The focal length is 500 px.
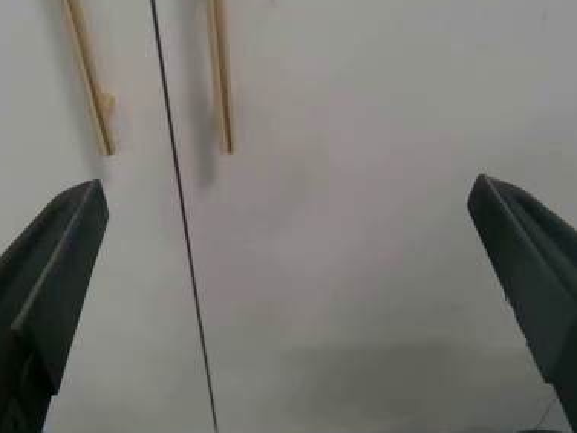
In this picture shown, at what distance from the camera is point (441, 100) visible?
0.338m

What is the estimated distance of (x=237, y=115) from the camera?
327 mm

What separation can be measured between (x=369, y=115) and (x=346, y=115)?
16 mm

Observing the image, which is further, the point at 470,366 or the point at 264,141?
the point at 470,366

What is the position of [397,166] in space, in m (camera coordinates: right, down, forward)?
(0.078, -0.037, 0.369)

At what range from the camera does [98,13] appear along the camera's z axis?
274mm

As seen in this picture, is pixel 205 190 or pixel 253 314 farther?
pixel 253 314

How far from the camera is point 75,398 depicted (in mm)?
519

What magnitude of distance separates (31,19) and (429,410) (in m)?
0.582

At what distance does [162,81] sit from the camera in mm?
307

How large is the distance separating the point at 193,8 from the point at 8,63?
4.62 inches

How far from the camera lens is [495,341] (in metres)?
0.528

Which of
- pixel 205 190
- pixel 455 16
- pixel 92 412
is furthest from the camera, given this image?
pixel 92 412

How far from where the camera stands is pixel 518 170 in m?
0.384

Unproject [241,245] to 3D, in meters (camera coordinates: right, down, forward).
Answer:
(-0.040, 0.023, 0.402)

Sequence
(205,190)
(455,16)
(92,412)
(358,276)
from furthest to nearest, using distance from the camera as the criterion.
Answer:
(92,412), (358,276), (205,190), (455,16)

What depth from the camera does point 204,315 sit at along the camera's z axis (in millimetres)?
454

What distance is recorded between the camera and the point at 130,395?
1.726ft

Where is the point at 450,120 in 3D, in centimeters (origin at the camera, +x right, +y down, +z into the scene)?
(11.1, -6.7, 34.8)

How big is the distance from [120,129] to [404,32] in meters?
0.191

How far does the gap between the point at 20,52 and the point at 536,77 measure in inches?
12.82

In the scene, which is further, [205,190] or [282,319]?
[282,319]
